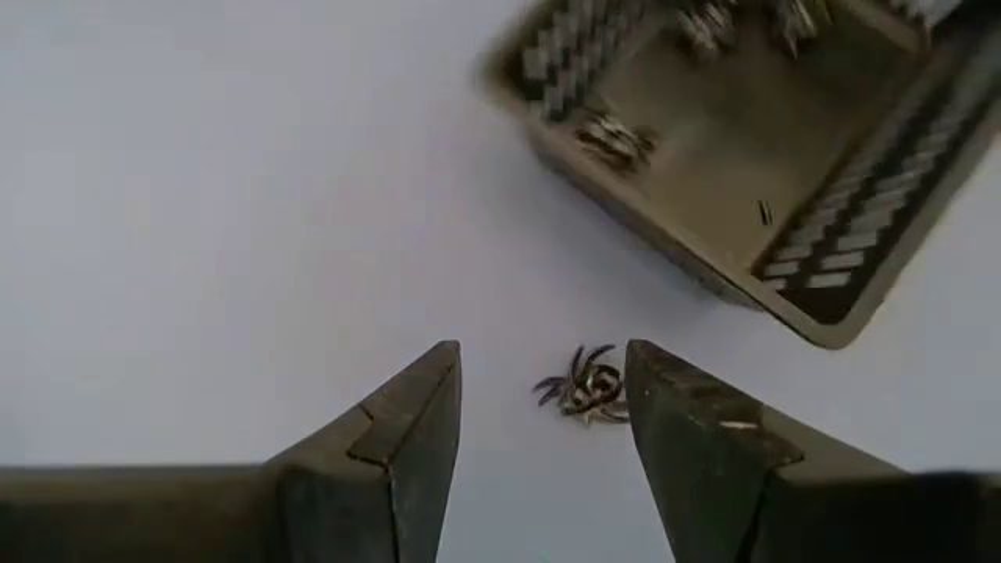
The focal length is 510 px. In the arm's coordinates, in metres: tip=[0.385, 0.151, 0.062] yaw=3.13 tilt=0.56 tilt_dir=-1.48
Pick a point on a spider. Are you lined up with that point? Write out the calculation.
Spider: at (588, 388)
Spot straight below the gripper: (541, 372)
Error right in the picture: about 0.015 m
Error up in the picture: about -0.006 m
Picture right, in the arm's axes = (cos(yaw), sin(yaw)) = (cos(3.13), sin(3.13)) = (-1.000, 0.012)
Picture up, in the arm's axes = (-sin(yaw), cos(yaw)) = (-0.012, -1.000)
Move = error right * picture right + error up * picture up = 0.015 * (-1.000, 0.012) + (-0.006) * (-0.012, -1.000) = (-0.015, 0.006) m
Target = tip + move = (0.385, 0.151) + (-0.015, 0.006) = (0.370, 0.157) m
Distance to move = sqrt((-0.015)^2 + 0.006^2) = 0.016 m
Lined up (within 0.02 m)? 0.016 < 0.02, so yes
